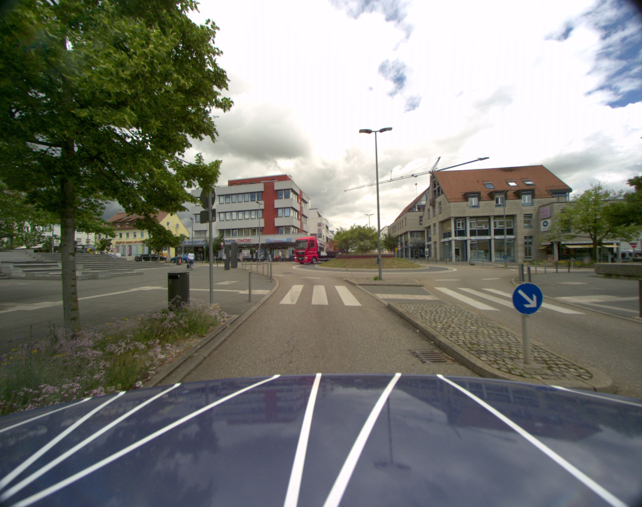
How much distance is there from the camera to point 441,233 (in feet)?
137

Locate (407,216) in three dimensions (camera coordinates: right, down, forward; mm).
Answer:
(19972, -8630, 54708)

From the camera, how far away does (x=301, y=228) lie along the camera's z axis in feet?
169

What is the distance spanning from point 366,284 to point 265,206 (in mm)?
39172

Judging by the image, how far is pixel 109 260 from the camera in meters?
21.4

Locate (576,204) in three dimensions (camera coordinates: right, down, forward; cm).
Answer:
(3083, -589, 2867)

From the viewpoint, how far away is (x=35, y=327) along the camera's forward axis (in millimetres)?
5074

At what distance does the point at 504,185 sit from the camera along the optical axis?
128 ft

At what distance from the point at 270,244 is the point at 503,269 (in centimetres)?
3518

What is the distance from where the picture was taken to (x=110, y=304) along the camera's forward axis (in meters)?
7.31

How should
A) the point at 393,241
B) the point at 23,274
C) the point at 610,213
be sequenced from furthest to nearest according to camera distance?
the point at 393,241 > the point at 610,213 > the point at 23,274

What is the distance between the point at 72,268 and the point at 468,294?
2412cm

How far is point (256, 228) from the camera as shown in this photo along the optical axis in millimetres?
47715

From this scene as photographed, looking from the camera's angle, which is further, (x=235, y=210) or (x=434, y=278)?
(x=235, y=210)

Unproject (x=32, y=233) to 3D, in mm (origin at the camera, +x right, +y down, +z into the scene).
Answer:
(-8782, -615, 7068)

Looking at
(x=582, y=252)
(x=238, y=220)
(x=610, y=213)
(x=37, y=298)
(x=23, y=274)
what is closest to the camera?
(x=37, y=298)

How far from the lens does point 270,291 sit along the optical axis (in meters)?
10.0

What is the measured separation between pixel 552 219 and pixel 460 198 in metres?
11.9

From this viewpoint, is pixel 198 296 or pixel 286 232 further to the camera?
pixel 286 232

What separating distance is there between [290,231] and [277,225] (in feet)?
21.4

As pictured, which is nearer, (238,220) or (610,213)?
(610,213)

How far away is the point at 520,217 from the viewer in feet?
117

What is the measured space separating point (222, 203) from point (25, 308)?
4597 cm
